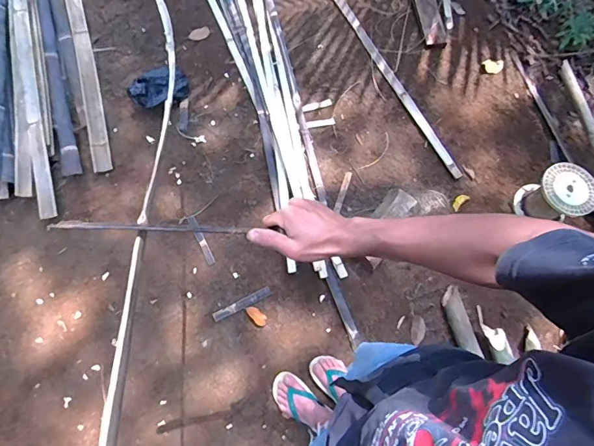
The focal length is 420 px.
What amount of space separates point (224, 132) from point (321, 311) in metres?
0.797

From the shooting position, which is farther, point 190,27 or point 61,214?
point 190,27

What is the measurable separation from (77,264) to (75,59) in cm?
85.4

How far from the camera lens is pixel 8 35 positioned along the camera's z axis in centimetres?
167.4

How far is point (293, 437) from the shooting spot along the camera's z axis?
137.0 cm

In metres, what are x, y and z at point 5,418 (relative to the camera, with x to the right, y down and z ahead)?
(-0.958, 0.642, 1.397)

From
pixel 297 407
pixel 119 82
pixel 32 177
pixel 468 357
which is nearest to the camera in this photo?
pixel 468 357

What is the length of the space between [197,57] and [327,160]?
71.9cm

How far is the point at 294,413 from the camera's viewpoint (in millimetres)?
1352

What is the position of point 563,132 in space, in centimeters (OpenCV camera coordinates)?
(108.4, -36.8, 172.7)

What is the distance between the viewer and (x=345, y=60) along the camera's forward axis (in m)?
1.819

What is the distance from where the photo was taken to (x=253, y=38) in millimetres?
1788

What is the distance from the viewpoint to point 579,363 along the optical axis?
0.264 metres

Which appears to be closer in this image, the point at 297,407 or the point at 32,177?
the point at 297,407

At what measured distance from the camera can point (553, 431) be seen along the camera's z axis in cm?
25.1

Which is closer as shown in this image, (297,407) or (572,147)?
(297,407)

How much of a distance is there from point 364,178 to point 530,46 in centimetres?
99.2

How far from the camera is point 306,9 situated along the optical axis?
1913 millimetres

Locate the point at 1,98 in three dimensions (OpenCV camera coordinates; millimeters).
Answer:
(-1123, -473, 1616)

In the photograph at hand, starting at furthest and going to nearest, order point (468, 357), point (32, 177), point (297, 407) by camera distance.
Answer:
point (32, 177) > point (297, 407) > point (468, 357)

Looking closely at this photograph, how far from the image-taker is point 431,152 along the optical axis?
5.453 ft

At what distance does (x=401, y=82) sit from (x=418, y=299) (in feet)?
2.955

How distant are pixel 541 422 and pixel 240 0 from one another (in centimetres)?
197.1
